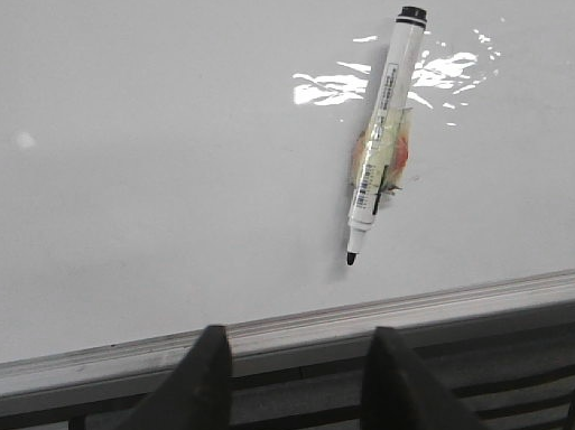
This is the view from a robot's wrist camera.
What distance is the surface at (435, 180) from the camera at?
31.2 centimeters

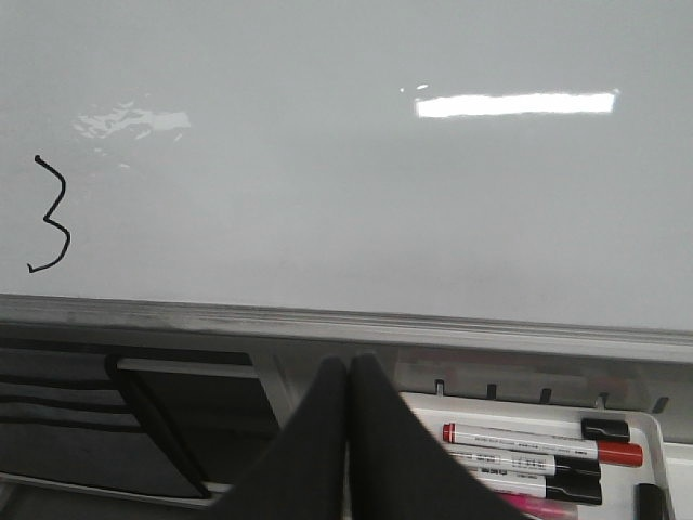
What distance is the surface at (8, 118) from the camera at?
35.0 centimeters

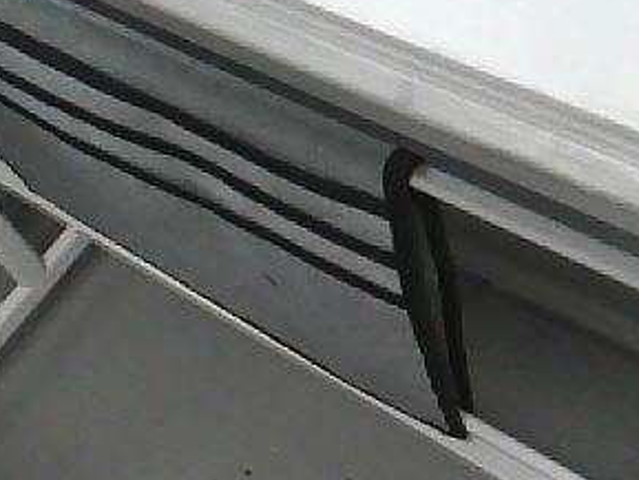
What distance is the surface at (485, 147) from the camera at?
29.8 centimeters

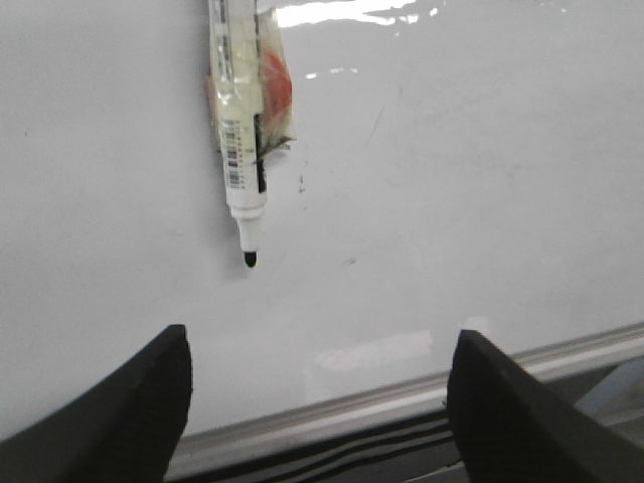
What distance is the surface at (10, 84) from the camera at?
16.9 centimeters

